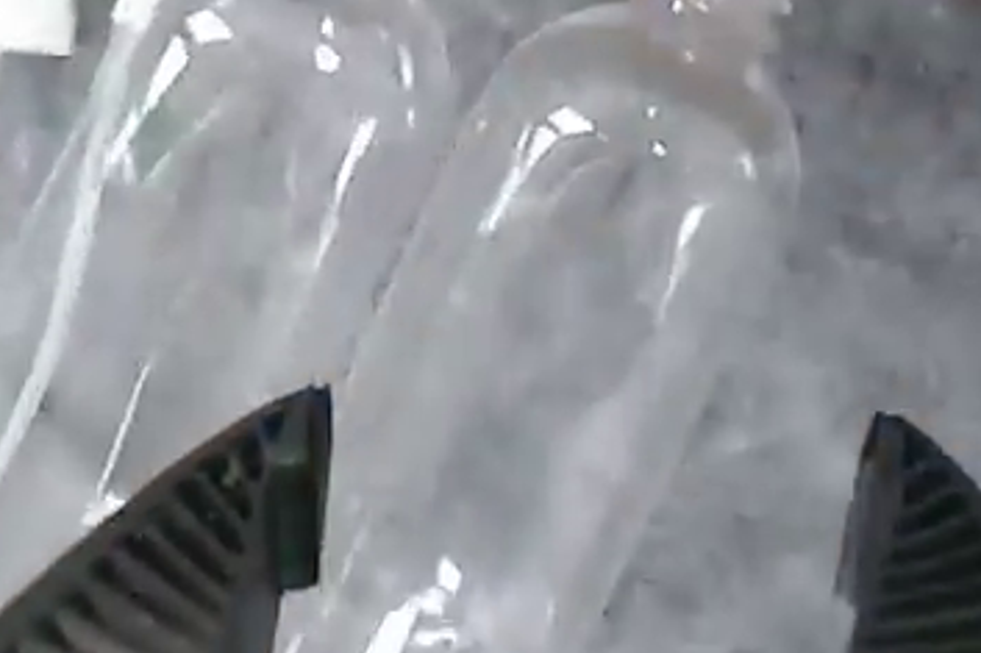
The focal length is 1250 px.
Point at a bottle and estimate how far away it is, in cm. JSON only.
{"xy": [584, 262], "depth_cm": 17.9}
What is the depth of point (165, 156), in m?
0.178
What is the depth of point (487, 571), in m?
0.181
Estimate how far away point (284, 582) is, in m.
0.111
